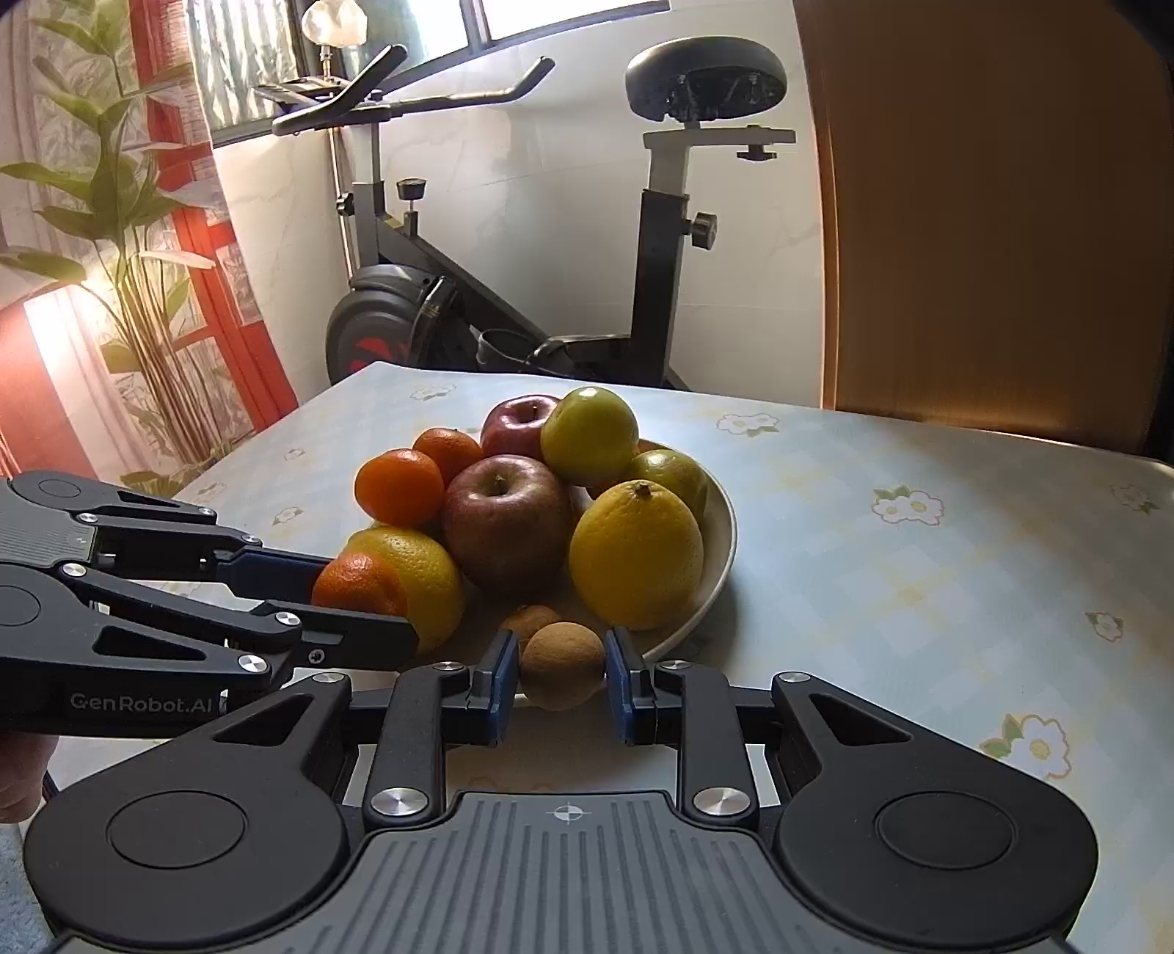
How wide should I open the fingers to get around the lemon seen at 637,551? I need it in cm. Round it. roughly 5 centimeters
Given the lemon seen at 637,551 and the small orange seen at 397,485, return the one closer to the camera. the lemon
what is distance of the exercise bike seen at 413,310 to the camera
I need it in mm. roughly 958 millimeters
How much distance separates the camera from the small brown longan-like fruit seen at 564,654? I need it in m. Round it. roughly 0.14 meters
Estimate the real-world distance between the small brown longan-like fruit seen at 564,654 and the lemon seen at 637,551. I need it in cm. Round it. roughly 7 centimeters
